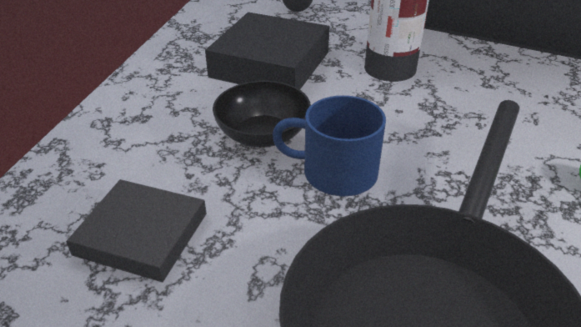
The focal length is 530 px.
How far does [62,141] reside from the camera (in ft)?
2.159

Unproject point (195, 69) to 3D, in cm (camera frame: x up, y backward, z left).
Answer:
(14.1, -79.6, 14.3)

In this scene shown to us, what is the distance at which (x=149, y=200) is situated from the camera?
1.782 ft

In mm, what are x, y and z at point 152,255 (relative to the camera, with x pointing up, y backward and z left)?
(-85, -486, 128)

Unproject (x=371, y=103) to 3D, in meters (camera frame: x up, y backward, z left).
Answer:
(0.065, -0.585, -0.088)

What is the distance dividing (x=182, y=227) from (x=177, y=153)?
14.8cm

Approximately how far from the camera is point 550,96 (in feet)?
2.415

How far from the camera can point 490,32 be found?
84.0 cm

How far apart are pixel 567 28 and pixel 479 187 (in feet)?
1.276

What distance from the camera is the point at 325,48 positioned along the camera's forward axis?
0.814m

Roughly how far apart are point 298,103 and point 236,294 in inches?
11.19

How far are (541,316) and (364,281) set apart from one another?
14.7 cm

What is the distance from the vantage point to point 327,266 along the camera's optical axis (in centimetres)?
48.2

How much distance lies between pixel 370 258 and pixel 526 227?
0.169 m

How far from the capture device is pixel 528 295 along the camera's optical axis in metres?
0.463

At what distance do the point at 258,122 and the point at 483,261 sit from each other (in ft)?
1.057

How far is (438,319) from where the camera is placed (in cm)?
45.7

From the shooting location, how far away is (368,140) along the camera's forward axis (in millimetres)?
539
